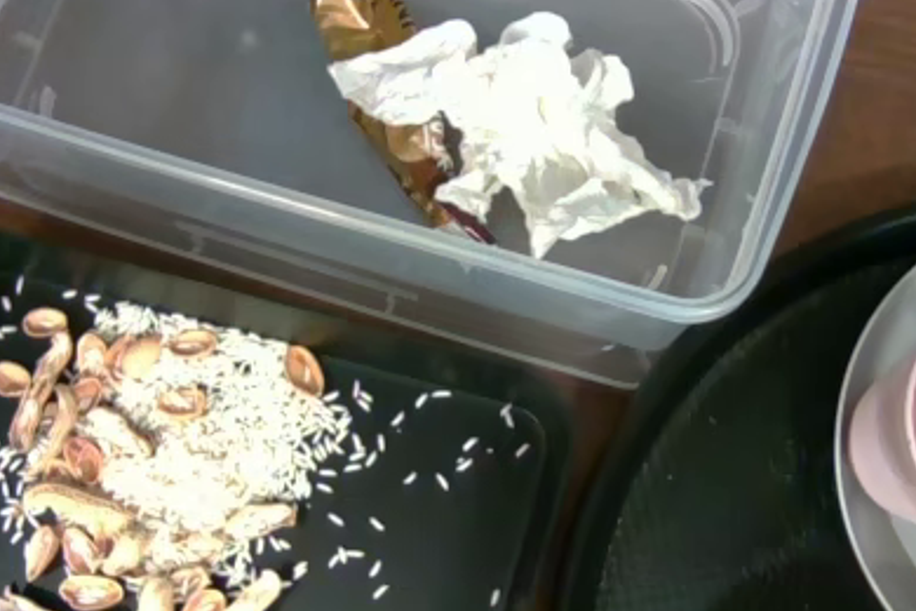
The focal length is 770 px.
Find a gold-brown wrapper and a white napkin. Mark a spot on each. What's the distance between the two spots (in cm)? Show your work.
Gold-brown wrapper: pixel (412, 156), depth ≈ 28.6 cm
White napkin: pixel (527, 99), depth ≈ 26.9 cm
Gap in the image plane ≈ 4.6 cm
Depth gap = 28.6 − 26.9 = 1.7 cm
Total distance = √(gap in the image plane² + depth gap²) = √(4.6² + 1.7²) = 4.9 cm
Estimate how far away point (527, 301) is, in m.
0.272
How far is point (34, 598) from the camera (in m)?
0.294
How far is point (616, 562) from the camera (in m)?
0.289
